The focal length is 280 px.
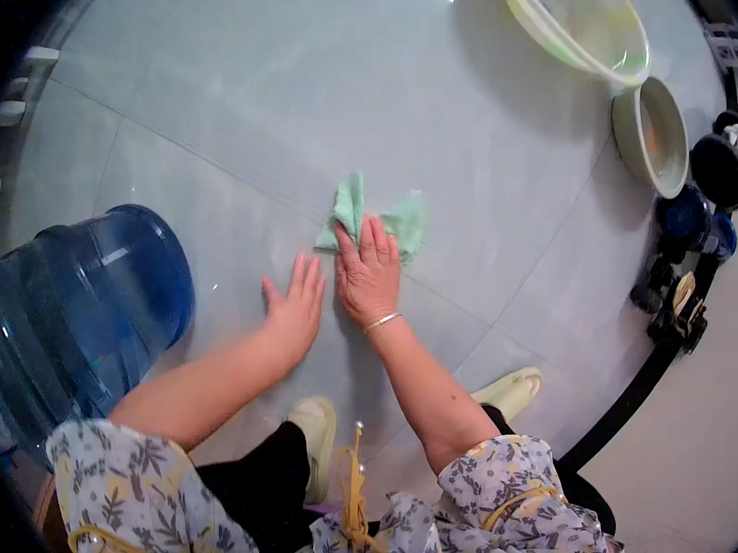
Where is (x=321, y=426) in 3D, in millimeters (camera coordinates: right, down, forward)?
(-95, 282, 476)

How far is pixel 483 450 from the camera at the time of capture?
21.7cm

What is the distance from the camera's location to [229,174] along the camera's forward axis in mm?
369

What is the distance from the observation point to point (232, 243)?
15.70 inches

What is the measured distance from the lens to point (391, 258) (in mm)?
407

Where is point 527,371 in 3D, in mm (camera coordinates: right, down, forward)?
(324, 197, 493)

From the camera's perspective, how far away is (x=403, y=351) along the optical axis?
347mm

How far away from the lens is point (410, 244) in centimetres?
41.5

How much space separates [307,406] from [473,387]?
1.122 feet

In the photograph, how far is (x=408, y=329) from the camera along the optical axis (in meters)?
0.392

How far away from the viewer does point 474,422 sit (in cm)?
25.7

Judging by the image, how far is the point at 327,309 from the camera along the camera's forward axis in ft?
1.470

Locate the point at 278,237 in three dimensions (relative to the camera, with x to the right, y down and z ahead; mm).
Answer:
(-136, -58, 404)
